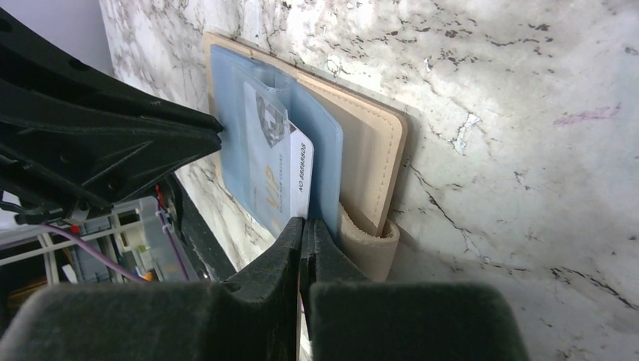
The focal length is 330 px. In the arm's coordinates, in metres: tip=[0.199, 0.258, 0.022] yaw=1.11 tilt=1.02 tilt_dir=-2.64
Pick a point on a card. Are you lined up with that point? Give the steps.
Card: pixel (301, 170)
Going straight down, the gripper lands at: (327, 215)
Gap right in the image ≈ 0.001 m
Gap up in the image ≈ 0.026 m
Image right, in the arm's axes = (cos(yaw), sin(yaw)) = (cos(1.11), sin(1.11)) = (0.445, 0.896)
Image up, in the arm's axes = (-sin(yaw), cos(yaw)) = (-0.896, 0.445)
Move = gap right × image right + gap up × image up = 0.001 × (0.445, 0.896) + 0.026 × (-0.896, 0.445) = (-0.023, 0.012) m
Goal = tip + move = (0.199, 0.258) + (-0.023, 0.012) = (0.176, 0.270) m
Distance to move = √((-0.023)² + 0.012²) = 0.026 m
Lined up (within 0.02 m)? 0.026 ≥ 0.02, so no
